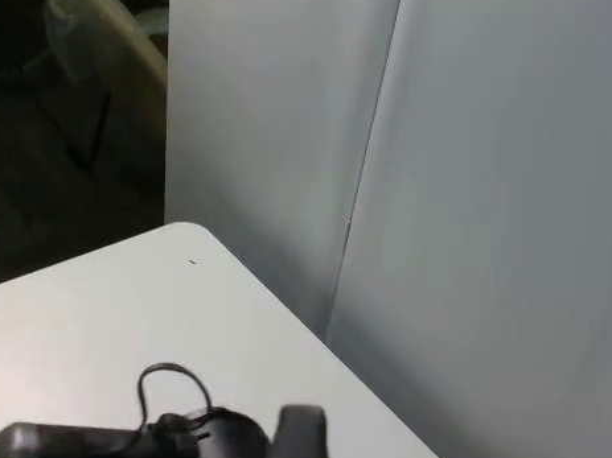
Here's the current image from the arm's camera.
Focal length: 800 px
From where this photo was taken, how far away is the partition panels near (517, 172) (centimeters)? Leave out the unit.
68.8
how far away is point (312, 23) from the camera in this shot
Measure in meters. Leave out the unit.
0.838
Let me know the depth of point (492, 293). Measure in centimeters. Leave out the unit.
75.9
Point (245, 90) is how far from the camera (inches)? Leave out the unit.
38.7
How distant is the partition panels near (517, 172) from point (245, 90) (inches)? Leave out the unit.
16.0
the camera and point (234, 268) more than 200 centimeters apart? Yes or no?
no
